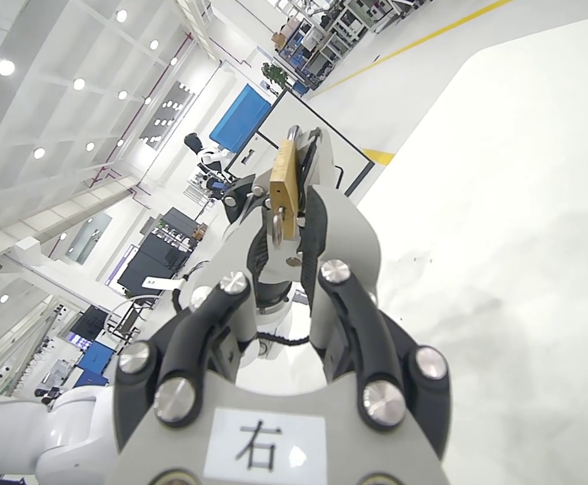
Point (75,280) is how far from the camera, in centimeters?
613.3 centimeters
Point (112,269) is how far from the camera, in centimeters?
662.3 centimeters
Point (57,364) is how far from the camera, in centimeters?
619.2 centimeters
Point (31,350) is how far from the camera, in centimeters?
627.0 centimeters
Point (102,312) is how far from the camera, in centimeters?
623.0 centimeters
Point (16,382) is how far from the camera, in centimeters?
575.9 centimeters
